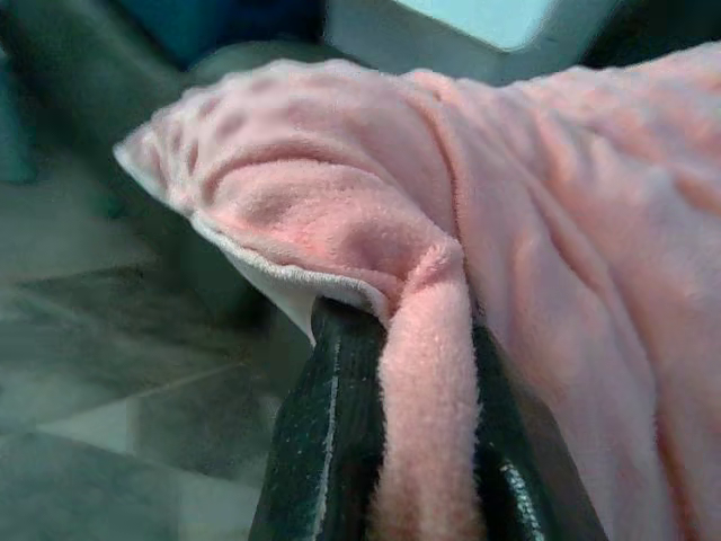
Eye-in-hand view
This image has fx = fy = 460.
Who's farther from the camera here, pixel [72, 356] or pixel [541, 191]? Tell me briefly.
pixel [72, 356]
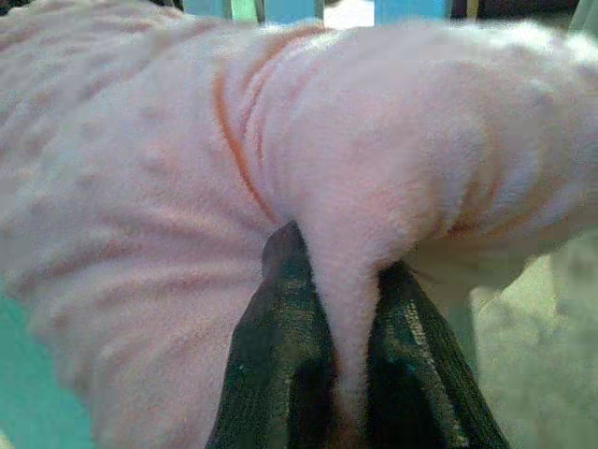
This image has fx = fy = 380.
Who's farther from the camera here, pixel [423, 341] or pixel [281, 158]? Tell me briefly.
pixel [281, 158]
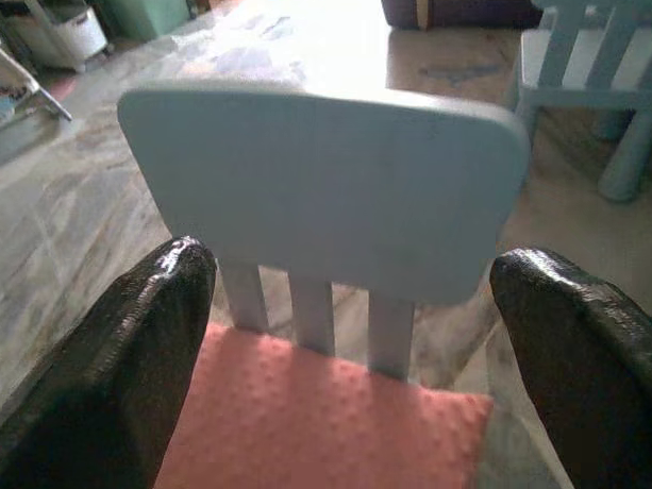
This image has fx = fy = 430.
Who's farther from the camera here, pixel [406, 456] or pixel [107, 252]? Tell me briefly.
pixel [107, 252]
